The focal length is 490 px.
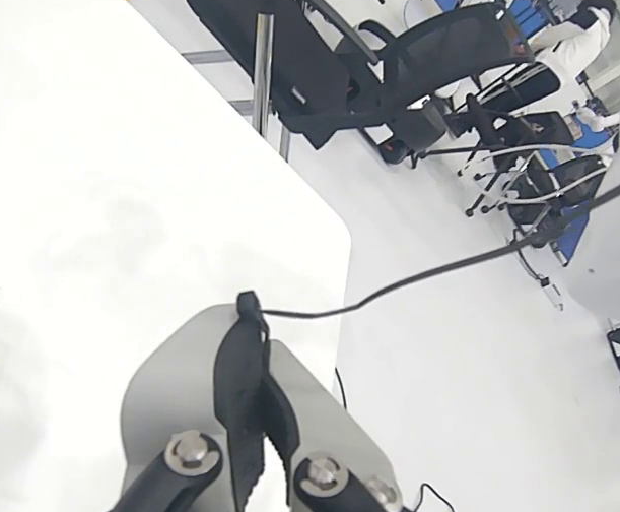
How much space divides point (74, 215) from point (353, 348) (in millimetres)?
1651

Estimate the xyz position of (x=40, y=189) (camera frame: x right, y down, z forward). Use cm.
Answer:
(-18.9, -4.8, 33.2)

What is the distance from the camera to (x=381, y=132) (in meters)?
2.896

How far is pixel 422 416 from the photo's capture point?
6.636ft

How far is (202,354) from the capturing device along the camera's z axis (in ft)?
0.354

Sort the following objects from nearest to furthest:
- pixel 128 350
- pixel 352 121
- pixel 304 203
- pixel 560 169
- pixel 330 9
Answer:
1. pixel 128 350
2. pixel 304 203
3. pixel 330 9
4. pixel 352 121
5. pixel 560 169

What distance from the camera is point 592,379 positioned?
3813 mm

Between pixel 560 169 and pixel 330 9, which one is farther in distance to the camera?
pixel 560 169

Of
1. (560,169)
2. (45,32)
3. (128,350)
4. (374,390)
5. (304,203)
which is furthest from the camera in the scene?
(560,169)

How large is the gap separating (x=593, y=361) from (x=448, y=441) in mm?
2634

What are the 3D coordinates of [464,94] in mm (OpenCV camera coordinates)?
(1056, -1098, 3705)

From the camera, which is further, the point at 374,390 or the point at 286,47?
the point at 374,390

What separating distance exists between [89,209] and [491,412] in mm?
2506

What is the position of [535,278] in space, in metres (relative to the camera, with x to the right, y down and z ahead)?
(1.753, 0.190, 3.996)

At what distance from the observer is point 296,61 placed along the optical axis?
1.197m

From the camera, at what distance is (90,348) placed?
297mm

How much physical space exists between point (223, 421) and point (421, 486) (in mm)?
1941

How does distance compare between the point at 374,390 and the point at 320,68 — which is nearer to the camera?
the point at 320,68

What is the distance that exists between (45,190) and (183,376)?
29.2cm

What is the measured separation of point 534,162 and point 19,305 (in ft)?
13.011

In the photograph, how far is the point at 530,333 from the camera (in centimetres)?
337.5

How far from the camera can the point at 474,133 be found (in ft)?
12.351

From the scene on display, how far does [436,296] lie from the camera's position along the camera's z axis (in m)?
2.658
